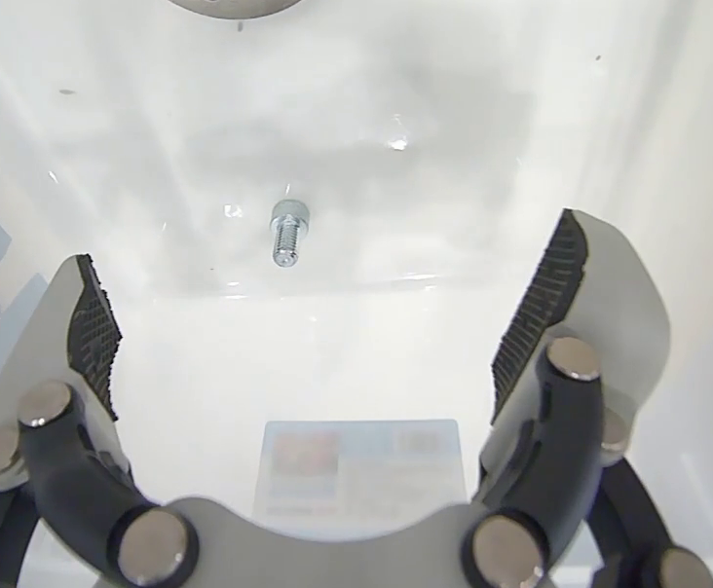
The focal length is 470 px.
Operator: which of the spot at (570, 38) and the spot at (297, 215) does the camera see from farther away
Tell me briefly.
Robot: It's the spot at (297, 215).
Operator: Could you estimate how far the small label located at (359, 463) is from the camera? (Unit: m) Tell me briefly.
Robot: Somewhere near 0.146 m.
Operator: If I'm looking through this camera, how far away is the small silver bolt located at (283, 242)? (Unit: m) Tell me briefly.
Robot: Its depth is about 0.152 m.
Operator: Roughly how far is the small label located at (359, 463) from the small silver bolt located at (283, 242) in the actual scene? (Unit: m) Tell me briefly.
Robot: Estimated: 0.072 m.
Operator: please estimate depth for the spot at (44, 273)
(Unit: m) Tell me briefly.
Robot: I'd say 0.174 m.
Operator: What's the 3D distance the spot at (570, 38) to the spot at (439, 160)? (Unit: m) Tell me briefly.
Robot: Somewhere around 0.047 m.
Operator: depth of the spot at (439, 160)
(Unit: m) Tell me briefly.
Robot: Close to 0.137 m.
